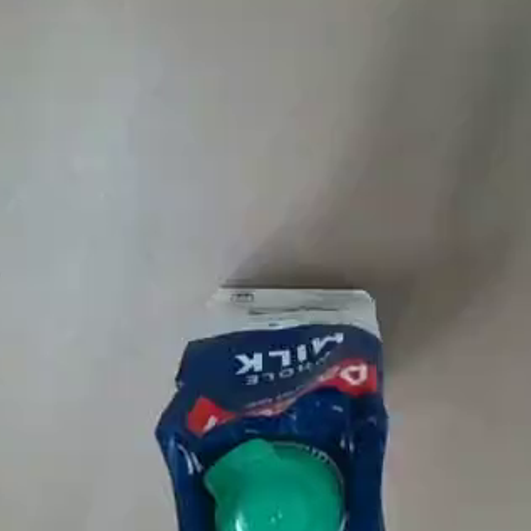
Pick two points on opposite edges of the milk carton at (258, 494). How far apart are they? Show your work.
True span ≈ 5.1 cm
Opposite edges: (175, 495), (381, 493)
Span in the image = √((381 - 175)² + (495 - 493)²) = 206 px
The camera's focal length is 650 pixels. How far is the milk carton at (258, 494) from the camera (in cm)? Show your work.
Distance = focal length × true span / span in the image = 650 × 5.1 / 206 = 16.1 cm
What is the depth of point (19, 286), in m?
0.33
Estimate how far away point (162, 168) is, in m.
0.31
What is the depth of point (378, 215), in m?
0.33
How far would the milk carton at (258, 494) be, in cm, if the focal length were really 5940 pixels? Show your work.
Distance = focal length × true span / span in the image = 5940 × 5.1 / 206 = 147.1 cm
